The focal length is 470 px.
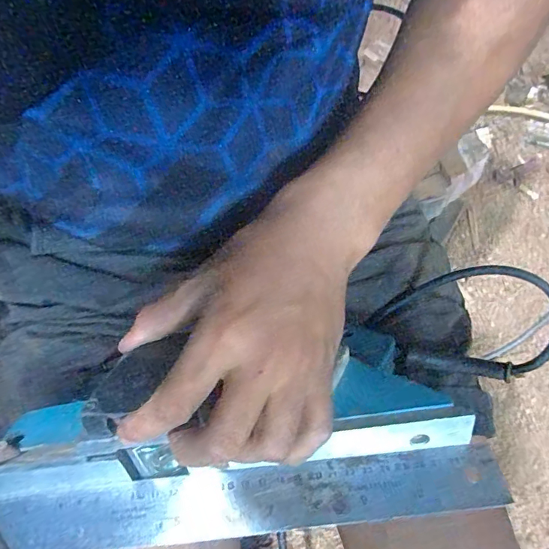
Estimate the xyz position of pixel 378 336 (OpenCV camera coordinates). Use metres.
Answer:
(0.077, 0.046, 0.336)

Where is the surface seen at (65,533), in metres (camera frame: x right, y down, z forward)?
(-0.110, 0.139, 0.251)

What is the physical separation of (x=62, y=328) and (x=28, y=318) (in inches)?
1.13

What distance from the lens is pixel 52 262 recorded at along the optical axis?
1.180ft

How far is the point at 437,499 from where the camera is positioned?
0.239 metres

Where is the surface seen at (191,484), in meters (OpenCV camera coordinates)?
(-0.046, 0.119, 0.261)

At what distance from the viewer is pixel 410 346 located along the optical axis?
335mm

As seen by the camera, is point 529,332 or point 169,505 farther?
point 529,332

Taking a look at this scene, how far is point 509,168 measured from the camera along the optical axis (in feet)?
2.110

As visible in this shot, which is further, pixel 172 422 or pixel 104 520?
pixel 104 520

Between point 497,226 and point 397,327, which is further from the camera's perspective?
point 497,226

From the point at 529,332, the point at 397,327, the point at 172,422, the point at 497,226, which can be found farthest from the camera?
the point at 497,226

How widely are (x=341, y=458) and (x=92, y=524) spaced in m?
0.140

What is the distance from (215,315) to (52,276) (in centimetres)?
19.6

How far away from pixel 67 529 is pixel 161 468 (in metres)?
0.056

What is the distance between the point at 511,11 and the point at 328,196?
15.1 centimetres

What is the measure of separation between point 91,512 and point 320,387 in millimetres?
145

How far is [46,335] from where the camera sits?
1.151 ft

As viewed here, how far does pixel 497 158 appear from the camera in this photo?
65.4cm

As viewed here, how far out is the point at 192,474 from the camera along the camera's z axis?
0.865 feet

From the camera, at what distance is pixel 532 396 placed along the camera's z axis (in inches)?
20.16

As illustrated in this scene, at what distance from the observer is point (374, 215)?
0.262 m

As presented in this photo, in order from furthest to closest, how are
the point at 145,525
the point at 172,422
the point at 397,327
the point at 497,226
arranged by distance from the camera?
the point at 497,226 → the point at 397,327 → the point at 145,525 → the point at 172,422
